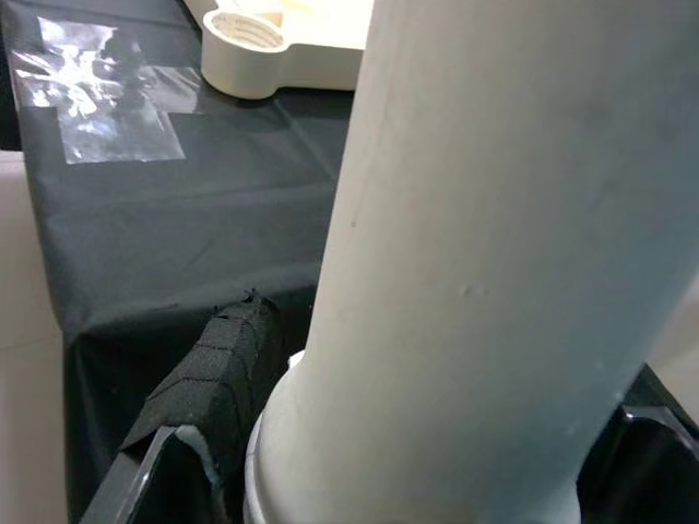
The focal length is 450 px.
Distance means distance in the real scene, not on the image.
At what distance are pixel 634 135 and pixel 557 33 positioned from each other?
1.3 centimetres

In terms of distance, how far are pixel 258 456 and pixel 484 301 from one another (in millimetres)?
43

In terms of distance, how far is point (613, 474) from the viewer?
0.209 feet

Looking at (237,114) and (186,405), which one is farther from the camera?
(237,114)

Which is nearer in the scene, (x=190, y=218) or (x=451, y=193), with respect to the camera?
(x=451, y=193)

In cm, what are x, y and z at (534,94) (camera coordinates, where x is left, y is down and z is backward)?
(-1.8, -1.7, -4.4)

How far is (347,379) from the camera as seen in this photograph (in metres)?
0.057

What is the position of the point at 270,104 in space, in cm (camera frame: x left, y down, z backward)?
(5.6, -10.6, -29.7)

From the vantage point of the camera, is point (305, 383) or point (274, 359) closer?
point (305, 383)

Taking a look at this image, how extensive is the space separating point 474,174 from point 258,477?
2.12 inches

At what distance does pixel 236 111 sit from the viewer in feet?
0.921

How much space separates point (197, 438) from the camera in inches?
2.36

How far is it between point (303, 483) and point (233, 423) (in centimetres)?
1.5

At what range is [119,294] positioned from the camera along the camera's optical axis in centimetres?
16.8

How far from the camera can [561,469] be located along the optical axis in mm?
60

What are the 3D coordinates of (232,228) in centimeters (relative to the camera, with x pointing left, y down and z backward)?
(5.7, -1.6, -20.9)

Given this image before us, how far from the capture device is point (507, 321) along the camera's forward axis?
5.2 centimetres

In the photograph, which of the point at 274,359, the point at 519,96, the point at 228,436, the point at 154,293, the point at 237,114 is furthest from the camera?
the point at 237,114

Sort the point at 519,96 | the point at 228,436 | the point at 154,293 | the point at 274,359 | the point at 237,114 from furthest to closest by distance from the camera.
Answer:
the point at 237,114
the point at 154,293
the point at 274,359
the point at 228,436
the point at 519,96

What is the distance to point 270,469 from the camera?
65mm

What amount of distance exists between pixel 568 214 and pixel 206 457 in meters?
0.056

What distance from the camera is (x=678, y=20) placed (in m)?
0.042

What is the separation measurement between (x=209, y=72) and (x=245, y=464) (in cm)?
28.8
